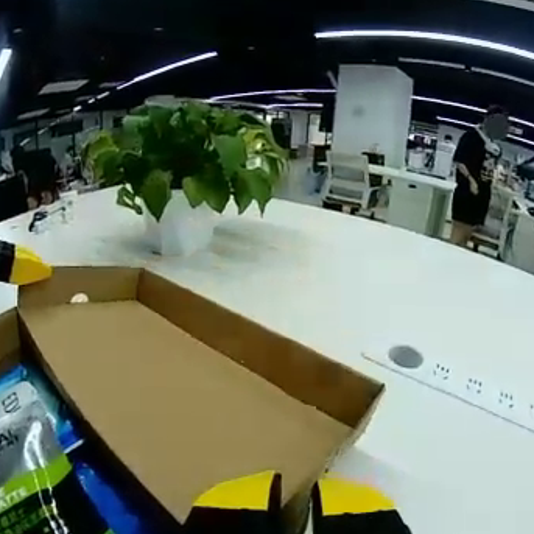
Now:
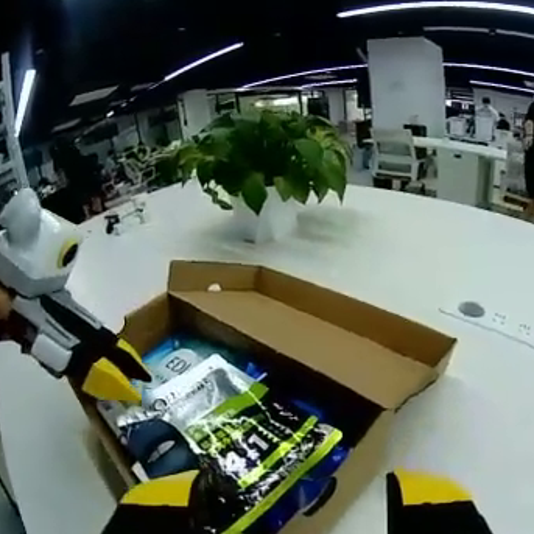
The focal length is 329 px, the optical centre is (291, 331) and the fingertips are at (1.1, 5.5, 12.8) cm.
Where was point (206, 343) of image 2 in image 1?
[44, 380]
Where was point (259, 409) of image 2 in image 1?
[50, 500]
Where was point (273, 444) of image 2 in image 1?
out of view
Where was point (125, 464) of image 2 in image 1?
out of view
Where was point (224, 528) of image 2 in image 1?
out of view
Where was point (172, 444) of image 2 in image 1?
out of view
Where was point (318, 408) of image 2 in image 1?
[134, 511]
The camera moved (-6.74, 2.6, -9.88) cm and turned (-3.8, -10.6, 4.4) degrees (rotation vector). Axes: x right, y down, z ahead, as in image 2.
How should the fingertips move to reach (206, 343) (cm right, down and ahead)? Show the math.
Match in image 1: (44, 380)
Lens distortion: too large to triangulate
Depth by eye ~ 34.9 cm
Right of the camera ~ -9.3 cm
Down from the camera ~ 1.2 cm
Offset = (right, down, depth) - fingertips = (-9.3, 1.2, 34.9) - (1.1, 5.5, 12.8) = (-10.4, -4.3, 22.1) cm
Between the fingers? no
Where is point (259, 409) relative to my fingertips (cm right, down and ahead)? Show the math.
Match in image 1: (50, 500)
Lens distortion: too large to triangulate
Depth by eye ~ 24.4 cm
Right of the camera = (x - centre x) * depth / focal length = (259 - 291) * 24.4 / 329 = -2.4 cm
Down from the camera = (y - centre y) * depth / focal length = (409 - 331) * 24.4 / 329 = 5.8 cm
Offset = (right, down, depth) - fingertips = (-2.4, 5.8, 24.4) - (1.1, 5.5, 12.8) = (-3.5, 0.3, 11.6) cm
Between the fingers? no
